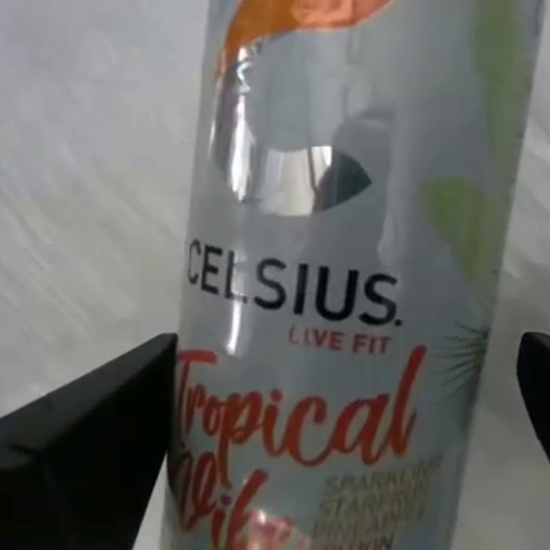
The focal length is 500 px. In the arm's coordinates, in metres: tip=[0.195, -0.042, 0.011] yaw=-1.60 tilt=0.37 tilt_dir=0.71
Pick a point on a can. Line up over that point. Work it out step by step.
Can: at (364, 101)
Where the gripper would land: (358, 357)
Error right in the picture: about 0.007 m
Error up in the picture: about 0.045 m
Picture right, in the arm's axes = (cos(yaw), sin(yaw)) = (cos(-1.60), sin(-1.60)) = (-0.029, -1.000)
Picture up, in the arm's axes = (-sin(yaw), cos(yaw)) = (1.000, -0.029)
Move = error right * picture right + error up * picture up = 0.007 * (-0.029, -1.000) + 0.045 * (1.000, -0.029) = (0.045, -0.008) m
New position = tip + move = (0.195, -0.042) + (0.045, -0.008) = (0.240, -0.050) m
Length of the move = sqrt(0.045^2 + (-0.008)^2) = 0.046 m
Lined up already (within 0.02 m)? 0.046 >= 0.02, so no
